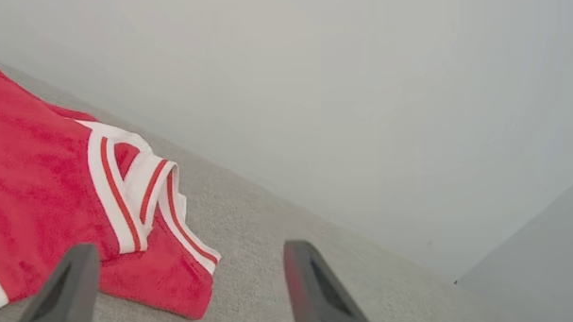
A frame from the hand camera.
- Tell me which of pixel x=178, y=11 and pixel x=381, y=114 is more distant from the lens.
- Pixel x=381, y=114.
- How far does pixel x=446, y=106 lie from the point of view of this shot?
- Approx. 65.3 centimeters.
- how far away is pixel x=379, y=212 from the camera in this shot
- Approx. 73.4 centimeters.
